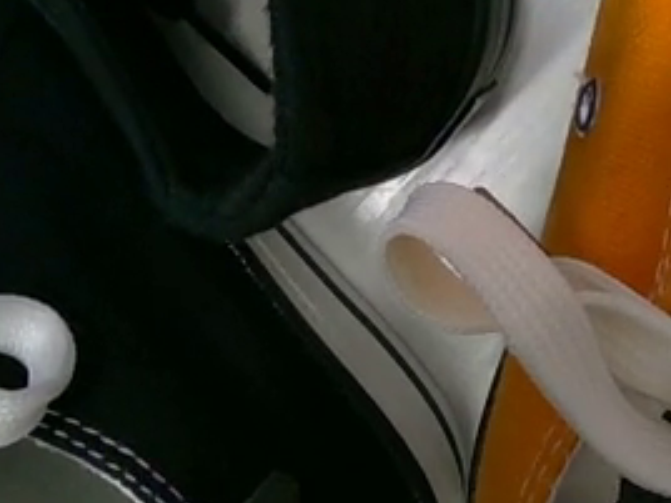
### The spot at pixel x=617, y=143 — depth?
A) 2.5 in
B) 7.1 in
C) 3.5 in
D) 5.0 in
D

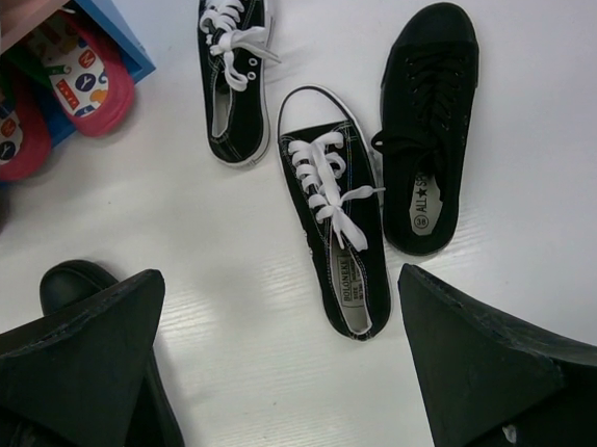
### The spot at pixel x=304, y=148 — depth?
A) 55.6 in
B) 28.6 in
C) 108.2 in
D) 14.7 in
D

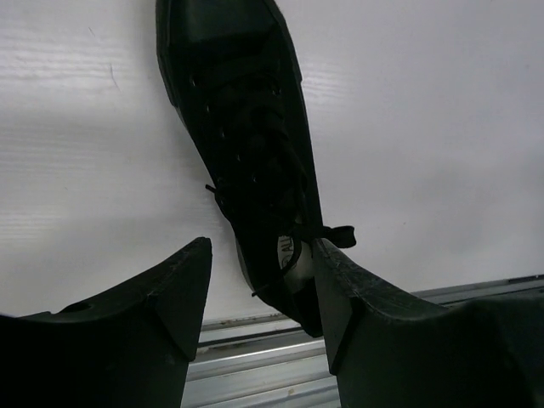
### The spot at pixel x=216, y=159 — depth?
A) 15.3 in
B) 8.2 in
B

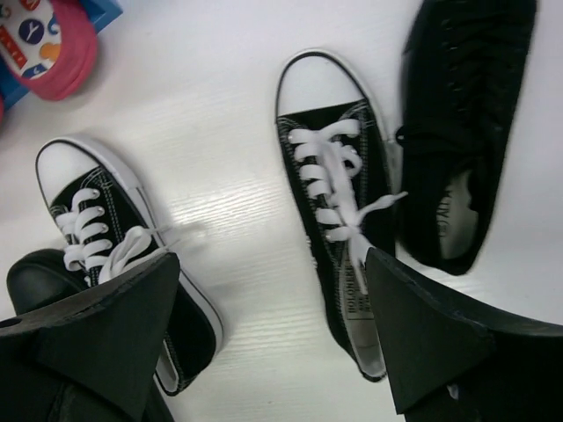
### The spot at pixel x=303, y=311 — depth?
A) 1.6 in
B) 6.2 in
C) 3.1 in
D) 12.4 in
D

